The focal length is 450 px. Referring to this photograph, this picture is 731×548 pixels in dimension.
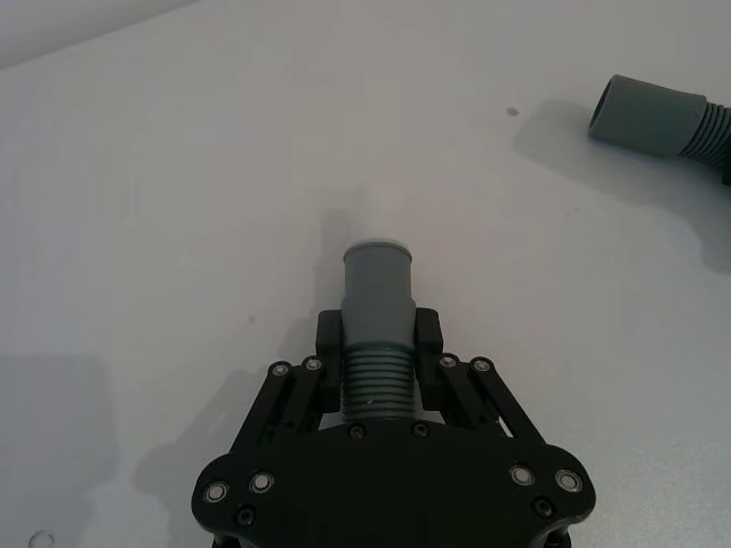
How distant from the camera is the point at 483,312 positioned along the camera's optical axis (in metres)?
0.158

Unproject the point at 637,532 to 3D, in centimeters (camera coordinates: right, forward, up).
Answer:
(8.2, 13.3, -7.7)

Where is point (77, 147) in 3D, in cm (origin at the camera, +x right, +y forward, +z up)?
(-10.9, 16.9, 4.9)

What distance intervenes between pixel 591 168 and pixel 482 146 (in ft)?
0.164

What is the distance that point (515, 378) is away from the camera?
0.488ft

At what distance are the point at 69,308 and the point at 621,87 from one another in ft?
0.727

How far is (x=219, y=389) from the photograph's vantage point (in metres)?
0.138

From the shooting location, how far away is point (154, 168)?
0.168 metres

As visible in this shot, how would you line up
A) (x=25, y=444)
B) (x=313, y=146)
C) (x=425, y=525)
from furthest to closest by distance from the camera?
(x=313, y=146)
(x=25, y=444)
(x=425, y=525)

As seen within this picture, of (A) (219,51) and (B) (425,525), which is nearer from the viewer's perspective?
(B) (425,525)

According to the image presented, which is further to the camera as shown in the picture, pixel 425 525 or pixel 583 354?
pixel 583 354

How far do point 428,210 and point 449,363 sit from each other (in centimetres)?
6.1

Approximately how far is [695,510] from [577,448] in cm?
4.0

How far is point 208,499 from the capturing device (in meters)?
0.094

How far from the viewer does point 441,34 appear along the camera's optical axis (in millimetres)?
224

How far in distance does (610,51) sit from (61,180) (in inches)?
10.61

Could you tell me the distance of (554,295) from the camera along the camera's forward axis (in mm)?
165

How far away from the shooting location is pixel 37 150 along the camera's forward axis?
0.168 m

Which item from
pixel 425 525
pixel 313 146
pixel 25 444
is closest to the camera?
pixel 425 525

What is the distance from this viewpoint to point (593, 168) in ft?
0.648

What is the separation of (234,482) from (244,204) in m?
0.099

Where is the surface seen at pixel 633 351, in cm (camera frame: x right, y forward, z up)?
(9.6, 16.0, -2.7)
